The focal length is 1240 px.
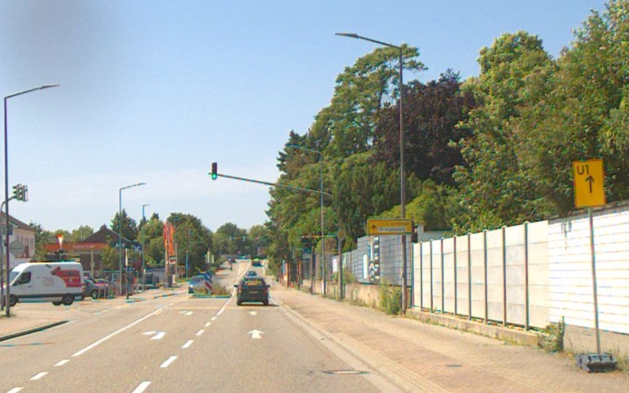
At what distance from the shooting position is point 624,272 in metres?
18.0

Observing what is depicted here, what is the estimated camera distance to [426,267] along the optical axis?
38198mm

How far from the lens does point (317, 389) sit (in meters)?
16.1

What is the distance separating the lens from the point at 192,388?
1660cm

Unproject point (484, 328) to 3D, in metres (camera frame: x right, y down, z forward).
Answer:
(3.83, 2.84, 27.89)

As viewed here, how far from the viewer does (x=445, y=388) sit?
621 inches

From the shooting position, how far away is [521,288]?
2544 centimetres

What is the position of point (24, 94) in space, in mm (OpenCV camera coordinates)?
(-11835, -3987, 50538)

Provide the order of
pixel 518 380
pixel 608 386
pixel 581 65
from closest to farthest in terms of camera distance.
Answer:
1. pixel 608 386
2. pixel 518 380
3. pixel 581 65

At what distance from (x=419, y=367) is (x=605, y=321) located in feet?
9.53

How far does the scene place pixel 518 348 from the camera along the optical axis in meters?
22.5

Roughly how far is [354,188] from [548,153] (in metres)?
38.2

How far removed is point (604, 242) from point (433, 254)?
1773 centimetres

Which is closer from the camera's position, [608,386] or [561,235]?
[608,386]

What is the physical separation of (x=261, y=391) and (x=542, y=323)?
907cm

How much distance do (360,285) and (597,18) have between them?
35.6 metres

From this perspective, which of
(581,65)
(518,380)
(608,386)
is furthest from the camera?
(581,65)

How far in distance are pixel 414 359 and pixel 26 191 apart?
5387 cm

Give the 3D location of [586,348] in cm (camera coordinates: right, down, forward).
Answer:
(437, 234, 2000)

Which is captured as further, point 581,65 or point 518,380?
point 581,65

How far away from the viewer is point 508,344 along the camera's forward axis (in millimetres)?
23784

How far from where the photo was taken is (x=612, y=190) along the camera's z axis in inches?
796
